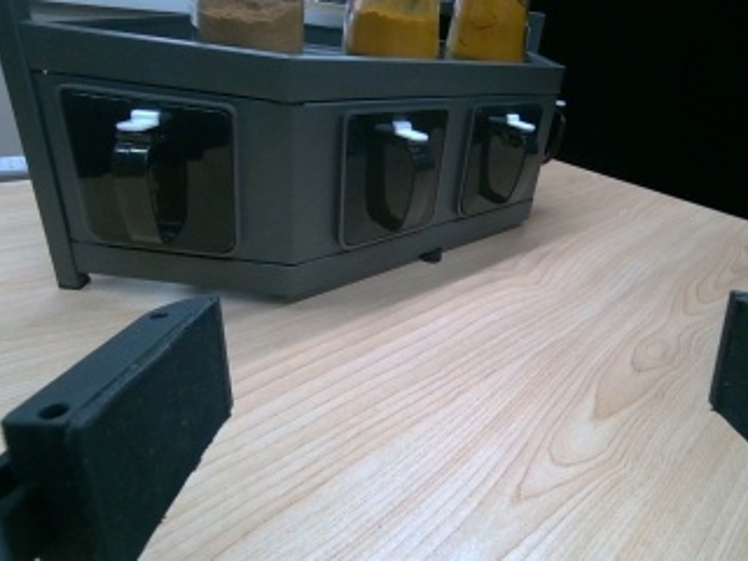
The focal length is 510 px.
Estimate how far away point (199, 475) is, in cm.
21.8
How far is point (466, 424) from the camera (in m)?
0.27
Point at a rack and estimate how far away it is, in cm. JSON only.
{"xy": [307, 176], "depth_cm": 30.5}
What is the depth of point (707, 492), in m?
0.24
